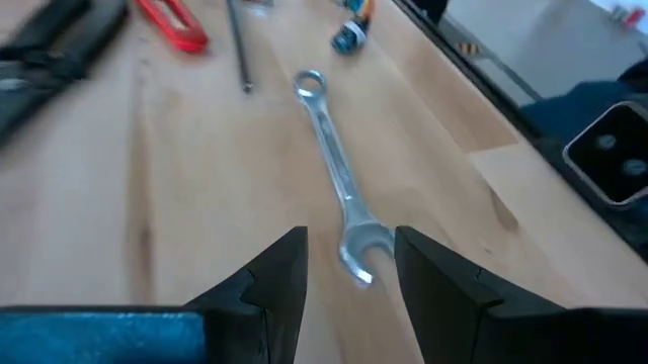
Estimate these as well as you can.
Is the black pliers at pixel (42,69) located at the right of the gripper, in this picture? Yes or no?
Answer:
No.
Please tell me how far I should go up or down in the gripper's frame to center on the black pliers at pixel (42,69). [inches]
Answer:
It's 2.1 in up.
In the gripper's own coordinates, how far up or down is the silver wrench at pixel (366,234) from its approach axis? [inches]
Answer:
It's 0.8 in down in the gripper's frame.
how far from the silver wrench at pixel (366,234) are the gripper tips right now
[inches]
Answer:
That's about 1.9 in.
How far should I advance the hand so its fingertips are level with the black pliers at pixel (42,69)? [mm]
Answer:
99 mm forward.
